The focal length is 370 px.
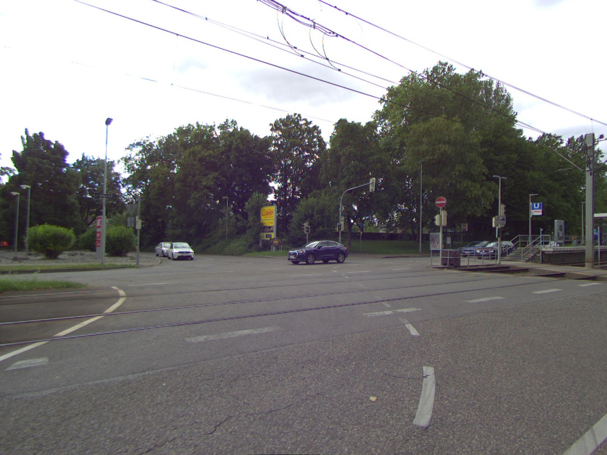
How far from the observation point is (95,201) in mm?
65517

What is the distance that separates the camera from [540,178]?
48.6 metres

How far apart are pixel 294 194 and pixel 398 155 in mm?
16333

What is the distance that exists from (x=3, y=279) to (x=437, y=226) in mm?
41593

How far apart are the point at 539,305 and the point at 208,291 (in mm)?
7054

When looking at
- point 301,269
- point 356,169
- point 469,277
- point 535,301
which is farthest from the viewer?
point 356,169

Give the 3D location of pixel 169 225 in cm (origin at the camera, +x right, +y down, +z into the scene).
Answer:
(-1787, -33, 4908)

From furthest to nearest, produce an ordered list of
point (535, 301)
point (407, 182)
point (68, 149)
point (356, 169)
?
point (407, 182) → point (68, 149) → point (356, 169) → point (535, 301)

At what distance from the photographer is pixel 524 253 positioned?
2726 cm

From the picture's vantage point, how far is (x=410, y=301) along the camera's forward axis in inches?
308

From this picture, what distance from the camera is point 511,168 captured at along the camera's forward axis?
49.0 m

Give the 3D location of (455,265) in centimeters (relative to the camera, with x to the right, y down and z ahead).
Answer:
(717, 174, 1798)

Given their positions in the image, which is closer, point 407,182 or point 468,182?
point 468,182

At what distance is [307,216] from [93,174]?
46120 millimetres

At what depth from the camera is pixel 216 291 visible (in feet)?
27.7

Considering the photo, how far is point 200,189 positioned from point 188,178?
9.25 ft

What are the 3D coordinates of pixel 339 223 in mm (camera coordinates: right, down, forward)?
(3163, -297, 33247)

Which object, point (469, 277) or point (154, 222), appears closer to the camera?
point (469, 277)

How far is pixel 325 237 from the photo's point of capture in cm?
3832

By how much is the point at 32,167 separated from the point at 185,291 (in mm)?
42617

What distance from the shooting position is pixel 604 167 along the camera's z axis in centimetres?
6097

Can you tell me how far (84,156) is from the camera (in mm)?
66218
